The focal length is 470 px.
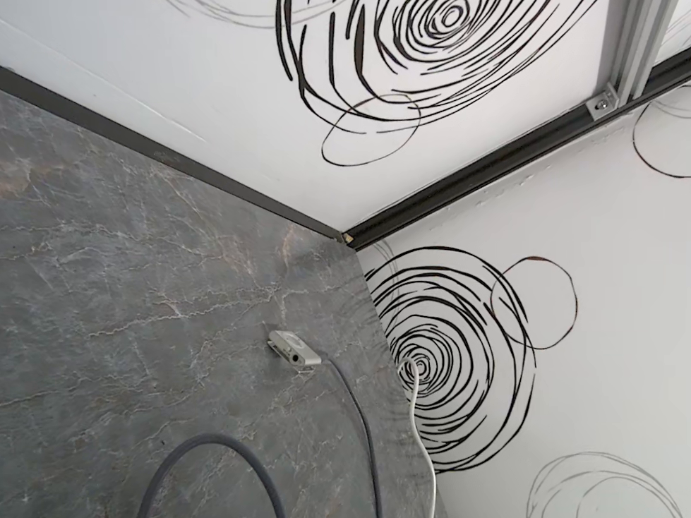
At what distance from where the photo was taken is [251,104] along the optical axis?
41.9cm

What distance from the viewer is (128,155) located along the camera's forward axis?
0.338 m

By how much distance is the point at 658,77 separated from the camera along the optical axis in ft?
2.036

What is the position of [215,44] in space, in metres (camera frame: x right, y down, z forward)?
(-0.092, -0.143, 0.352)

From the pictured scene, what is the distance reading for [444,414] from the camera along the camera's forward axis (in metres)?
0.688

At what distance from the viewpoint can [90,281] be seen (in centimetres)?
26.4

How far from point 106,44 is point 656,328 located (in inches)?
25.98

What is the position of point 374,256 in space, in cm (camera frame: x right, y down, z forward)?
(4.8, -0.1, 76.8)

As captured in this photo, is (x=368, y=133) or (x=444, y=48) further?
(x=368, y=133)

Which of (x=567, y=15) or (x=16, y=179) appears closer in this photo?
(x=16, y=179)

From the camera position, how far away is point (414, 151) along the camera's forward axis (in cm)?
60.3

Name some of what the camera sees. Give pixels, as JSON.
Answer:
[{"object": "grey cable", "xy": [372, 452]}]

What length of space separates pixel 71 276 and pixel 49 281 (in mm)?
14

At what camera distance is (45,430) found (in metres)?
0.208

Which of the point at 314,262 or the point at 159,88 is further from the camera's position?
the point at 314,262

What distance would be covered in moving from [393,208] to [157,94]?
1.400ft

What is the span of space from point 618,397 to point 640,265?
16.7 centimetres

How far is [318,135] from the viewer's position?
19.65 inches
